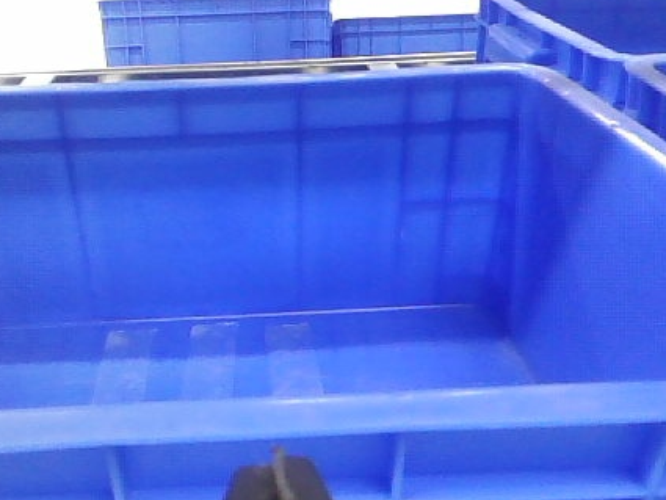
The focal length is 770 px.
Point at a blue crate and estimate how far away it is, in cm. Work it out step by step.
Location: (276, 25)
Endpoints: (105, 33), (330, 25)
Span in pixels = √((330 - 105)² + (33 - 25)²) = 225 px
Real span ≈ 33.2 cm
Depth = focal length · real span / span in pixels = 770 · 33.2 / 225 = 113.6 cm
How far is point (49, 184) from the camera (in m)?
0.44
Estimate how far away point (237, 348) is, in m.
0.46
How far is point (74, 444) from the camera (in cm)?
16.8
